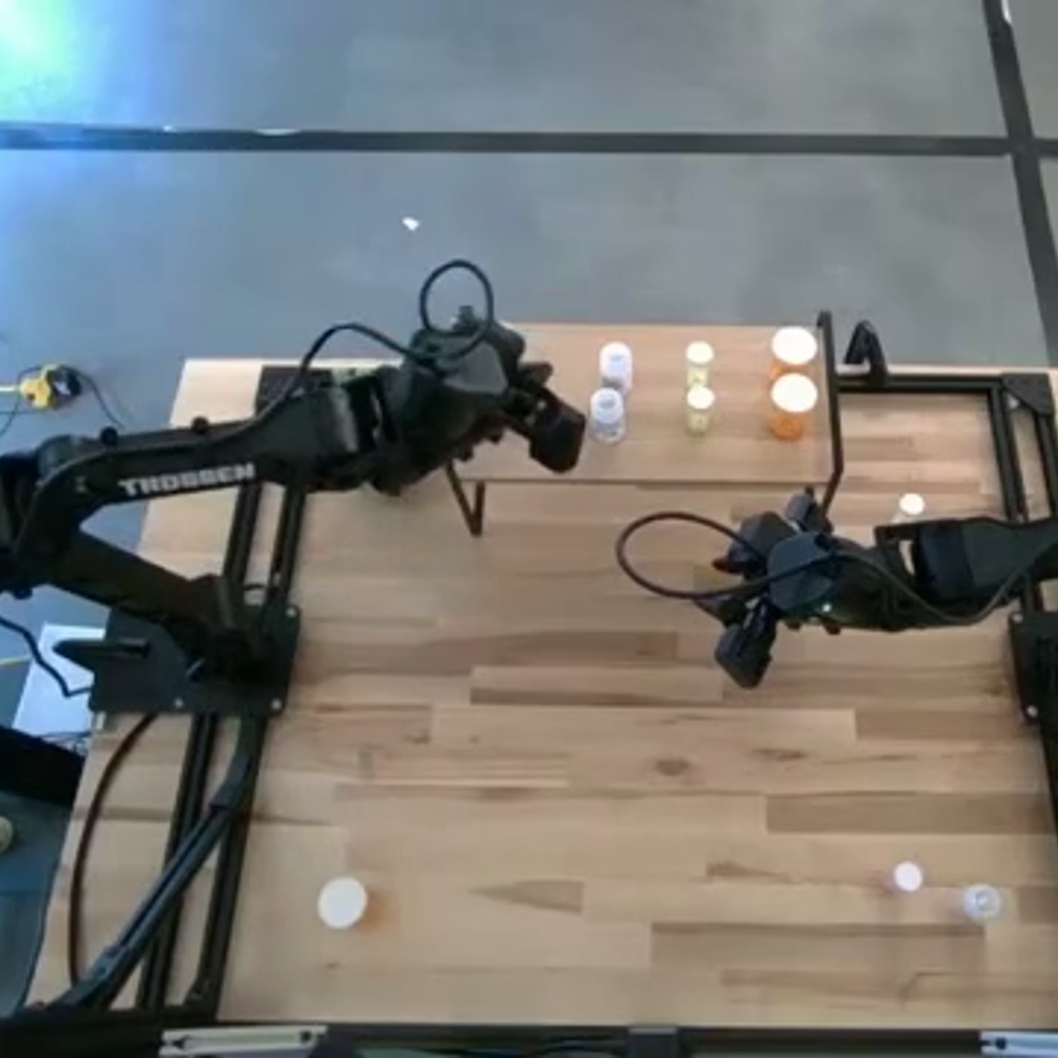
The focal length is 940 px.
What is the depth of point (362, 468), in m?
0.726
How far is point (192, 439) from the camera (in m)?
0.695
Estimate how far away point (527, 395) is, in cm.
83.6
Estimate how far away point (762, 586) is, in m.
0.760
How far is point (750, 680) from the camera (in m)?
0.799
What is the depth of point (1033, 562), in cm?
69.1
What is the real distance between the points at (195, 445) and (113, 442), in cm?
5.5
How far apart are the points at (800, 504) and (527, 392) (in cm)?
26.7
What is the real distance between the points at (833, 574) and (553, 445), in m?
0.279
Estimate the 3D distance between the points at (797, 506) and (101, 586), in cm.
59.7
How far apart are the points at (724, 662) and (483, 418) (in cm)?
29.4
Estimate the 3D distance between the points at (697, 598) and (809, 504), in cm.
13.6
